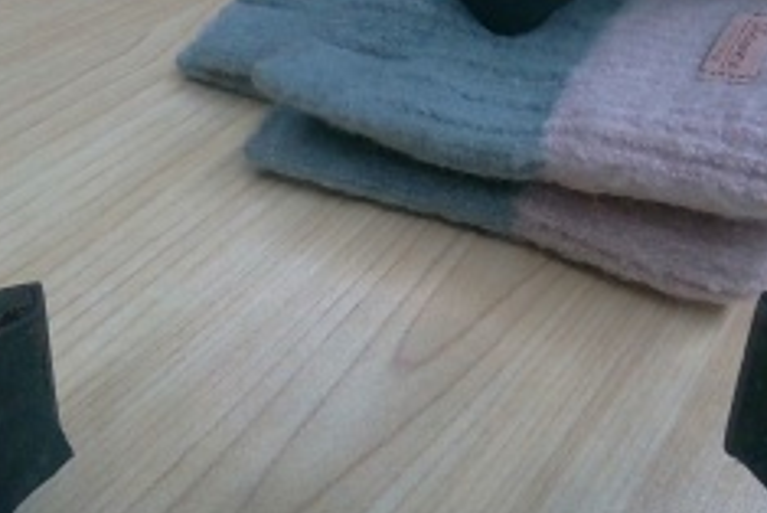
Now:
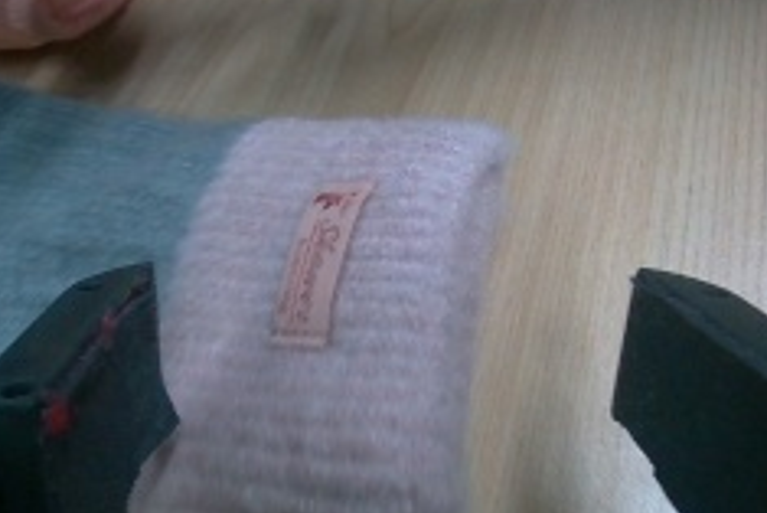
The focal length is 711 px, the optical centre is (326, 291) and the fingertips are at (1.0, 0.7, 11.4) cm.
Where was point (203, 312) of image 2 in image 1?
[632, 54]
